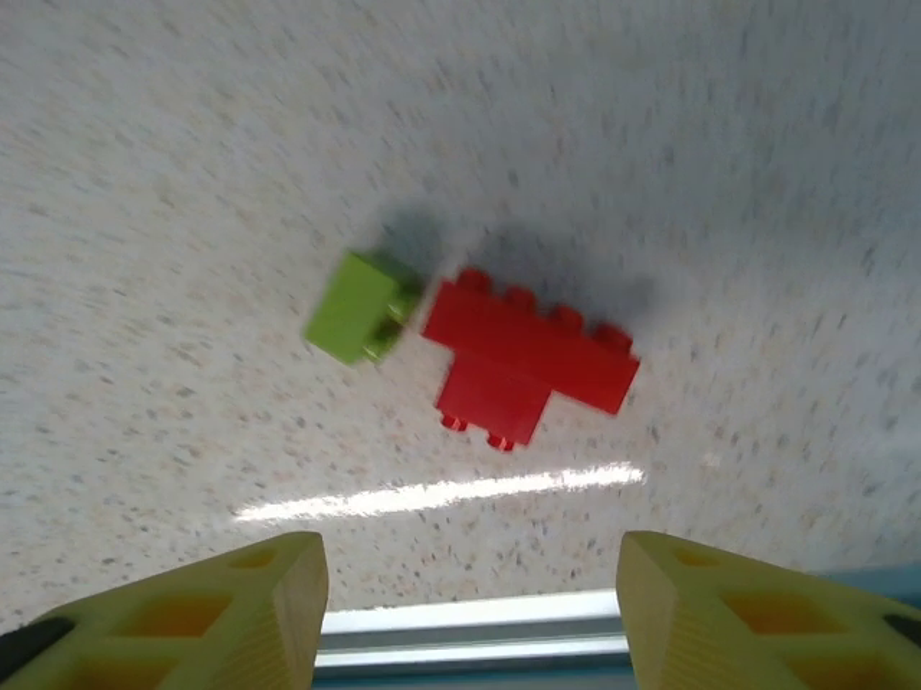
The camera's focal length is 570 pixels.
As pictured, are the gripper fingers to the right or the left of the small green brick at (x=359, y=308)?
right
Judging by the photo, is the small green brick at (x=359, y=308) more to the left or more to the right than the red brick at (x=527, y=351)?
left
